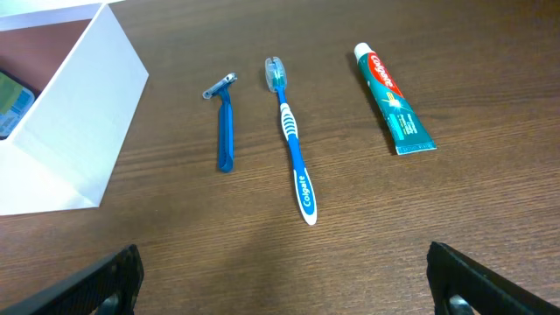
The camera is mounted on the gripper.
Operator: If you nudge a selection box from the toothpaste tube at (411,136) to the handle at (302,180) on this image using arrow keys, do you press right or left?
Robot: left
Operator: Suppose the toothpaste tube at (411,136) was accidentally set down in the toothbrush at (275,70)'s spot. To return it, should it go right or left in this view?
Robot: right
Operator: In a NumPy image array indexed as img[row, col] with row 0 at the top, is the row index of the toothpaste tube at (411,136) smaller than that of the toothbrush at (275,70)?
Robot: no
